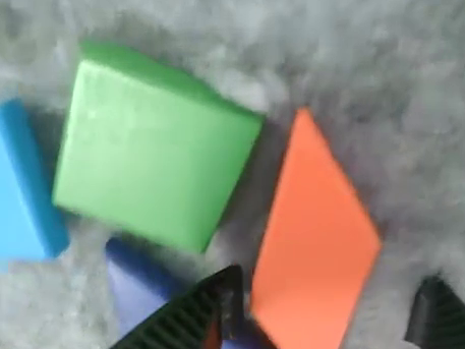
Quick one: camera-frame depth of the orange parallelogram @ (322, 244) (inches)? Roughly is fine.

About 4 in

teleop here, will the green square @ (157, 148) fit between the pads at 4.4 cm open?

Yes

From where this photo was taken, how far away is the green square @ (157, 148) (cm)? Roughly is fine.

About 9 cm

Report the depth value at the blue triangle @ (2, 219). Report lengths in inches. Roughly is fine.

About 4 in

